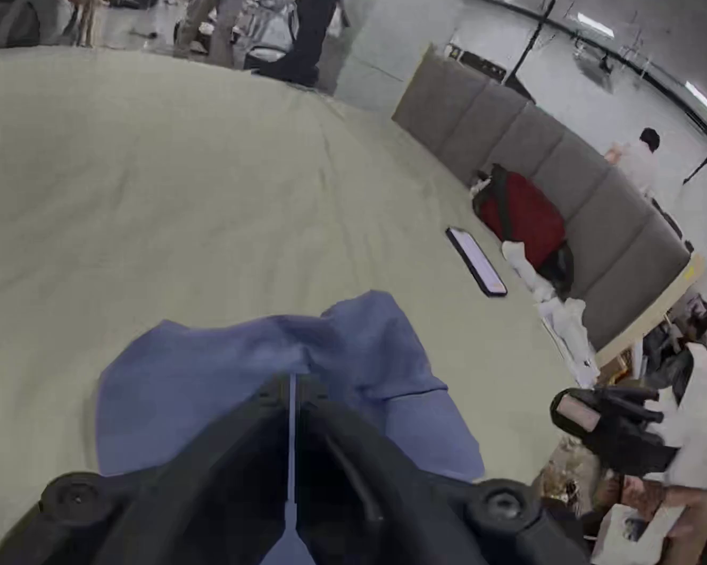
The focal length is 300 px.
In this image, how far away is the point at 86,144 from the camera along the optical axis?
0.23 metres

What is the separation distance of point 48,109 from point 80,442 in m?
0.46

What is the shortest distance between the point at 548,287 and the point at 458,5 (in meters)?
3.36

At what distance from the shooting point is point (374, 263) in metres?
0.36

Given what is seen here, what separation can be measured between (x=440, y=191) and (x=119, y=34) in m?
4.07

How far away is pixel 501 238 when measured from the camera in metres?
0.72

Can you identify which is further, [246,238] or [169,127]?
[169,127]

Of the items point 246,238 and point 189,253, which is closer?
point 189,253

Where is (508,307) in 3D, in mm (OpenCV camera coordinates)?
(271, 48, 493)

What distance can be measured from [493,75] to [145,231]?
14.736 ft

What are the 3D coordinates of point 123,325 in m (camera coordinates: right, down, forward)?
(-0.153, 0.033, 0.163)

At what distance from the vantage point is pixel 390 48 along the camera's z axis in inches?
96.97

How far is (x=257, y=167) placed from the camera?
37.6 centimetres

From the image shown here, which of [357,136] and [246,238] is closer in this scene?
[246,238]

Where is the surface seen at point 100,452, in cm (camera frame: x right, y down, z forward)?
(-12.3, 9.5, 10.3)

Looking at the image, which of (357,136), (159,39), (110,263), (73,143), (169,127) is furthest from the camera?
(159,39)

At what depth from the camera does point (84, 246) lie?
174 mm

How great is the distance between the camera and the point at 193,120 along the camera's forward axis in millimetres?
381

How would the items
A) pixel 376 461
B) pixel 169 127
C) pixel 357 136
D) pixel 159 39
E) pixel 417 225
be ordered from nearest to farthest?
pixel 376 461 → pixel 169 127 → pixel 417 225 → pixel 357 136 → pixel 159 39

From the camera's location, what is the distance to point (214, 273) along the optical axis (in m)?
0.23

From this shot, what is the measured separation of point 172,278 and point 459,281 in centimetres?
39.0

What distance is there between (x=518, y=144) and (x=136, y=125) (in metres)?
0.93

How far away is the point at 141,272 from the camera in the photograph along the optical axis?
0.19 m
